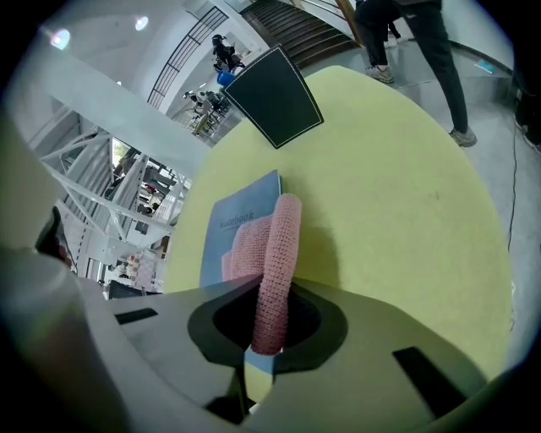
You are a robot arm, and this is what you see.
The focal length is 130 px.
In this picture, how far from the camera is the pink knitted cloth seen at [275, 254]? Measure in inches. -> 3 inches.
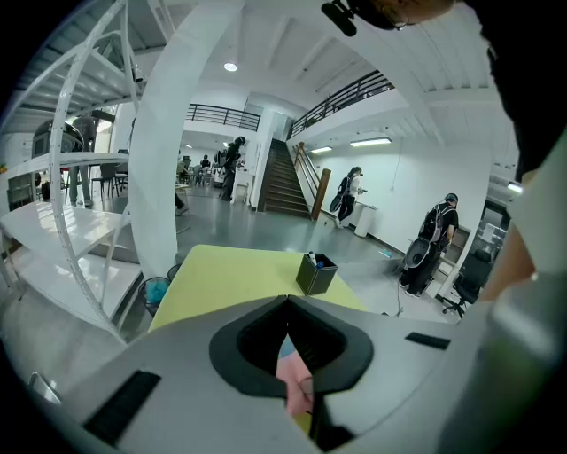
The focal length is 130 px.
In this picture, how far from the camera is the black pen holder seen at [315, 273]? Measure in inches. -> 15 inches.
